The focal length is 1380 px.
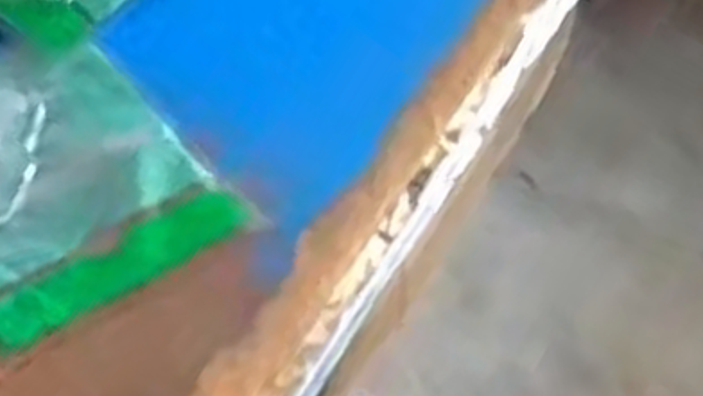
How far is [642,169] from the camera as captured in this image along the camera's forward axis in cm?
148.1

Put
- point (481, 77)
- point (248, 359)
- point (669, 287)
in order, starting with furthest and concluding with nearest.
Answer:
1. point (669, 287)
2. point (481, 77)
3. point (248, 359)

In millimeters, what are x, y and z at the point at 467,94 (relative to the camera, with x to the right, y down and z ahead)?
(49, -44, 576)

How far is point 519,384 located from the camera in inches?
53.39

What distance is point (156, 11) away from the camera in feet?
1.893

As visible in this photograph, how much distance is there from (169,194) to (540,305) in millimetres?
924

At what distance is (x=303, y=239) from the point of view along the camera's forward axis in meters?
0.513

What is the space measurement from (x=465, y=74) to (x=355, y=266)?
4.11 inches

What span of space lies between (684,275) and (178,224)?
0.993 meters

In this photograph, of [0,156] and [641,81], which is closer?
[0,156]

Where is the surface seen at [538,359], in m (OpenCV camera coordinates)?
(0.186, 0.160, 1.370)

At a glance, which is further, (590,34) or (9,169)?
(590,34)

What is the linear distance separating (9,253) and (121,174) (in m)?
0.050

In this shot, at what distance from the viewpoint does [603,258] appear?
1.424 meters

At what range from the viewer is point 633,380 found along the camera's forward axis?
1.385 metres

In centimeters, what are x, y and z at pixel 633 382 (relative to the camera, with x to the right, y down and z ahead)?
(28.3, 18.5, 138.4)

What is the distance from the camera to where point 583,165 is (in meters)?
1.471

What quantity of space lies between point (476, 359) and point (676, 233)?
27.1cm

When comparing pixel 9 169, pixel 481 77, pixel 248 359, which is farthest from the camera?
pixel 481 77

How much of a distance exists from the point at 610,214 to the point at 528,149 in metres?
0.111

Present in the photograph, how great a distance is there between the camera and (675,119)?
1491mm

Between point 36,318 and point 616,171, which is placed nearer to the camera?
point 36,318

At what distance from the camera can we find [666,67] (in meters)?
1.494
